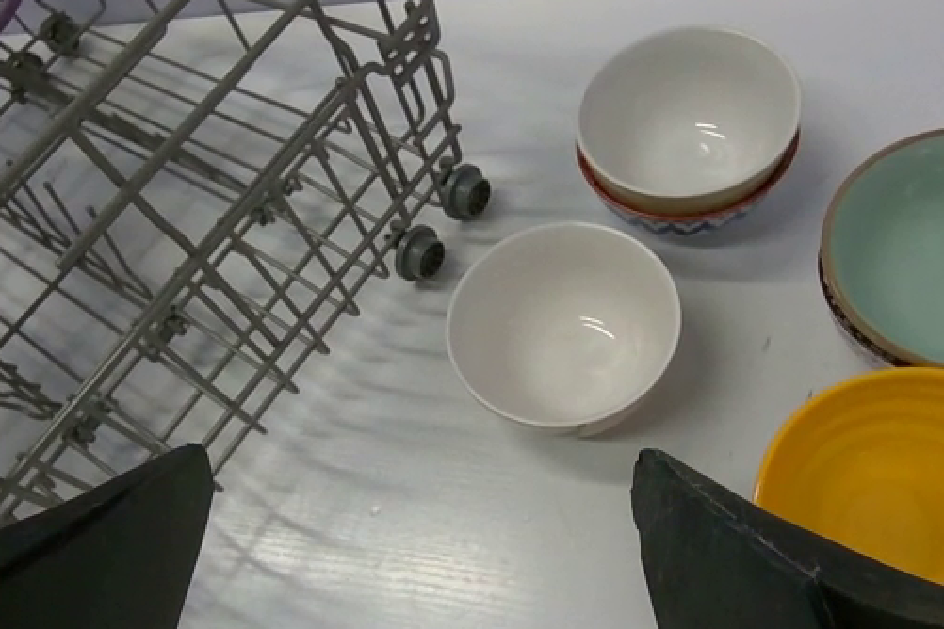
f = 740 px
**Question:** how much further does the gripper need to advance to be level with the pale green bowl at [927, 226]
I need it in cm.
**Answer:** approximately 19.9 centimetres

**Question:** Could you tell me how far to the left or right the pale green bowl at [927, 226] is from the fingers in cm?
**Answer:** right: 23.6 centimetres

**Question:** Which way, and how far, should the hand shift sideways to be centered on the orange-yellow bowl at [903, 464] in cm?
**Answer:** right: 19.9 centimetres

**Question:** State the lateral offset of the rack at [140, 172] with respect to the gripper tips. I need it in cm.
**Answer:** left: 11.4 centimetres

